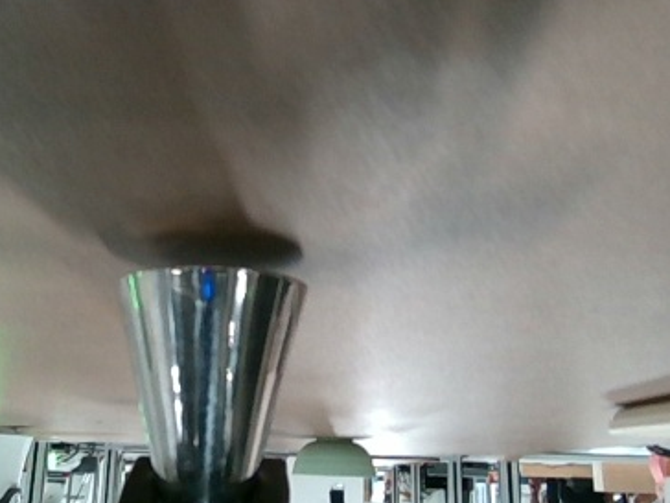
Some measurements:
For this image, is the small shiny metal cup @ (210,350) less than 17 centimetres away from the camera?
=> Yes.
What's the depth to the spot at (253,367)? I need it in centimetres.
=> 13.5 centimetres from the camera.
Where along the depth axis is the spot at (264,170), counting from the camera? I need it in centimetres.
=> Depth: 10.7 centimetres.
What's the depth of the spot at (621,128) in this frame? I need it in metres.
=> I'd say 0.096 metres.
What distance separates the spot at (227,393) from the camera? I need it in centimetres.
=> 13.3 centimetres, roughly.
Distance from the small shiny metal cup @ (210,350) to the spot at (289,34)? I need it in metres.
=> My estimate is 0.072 metres.
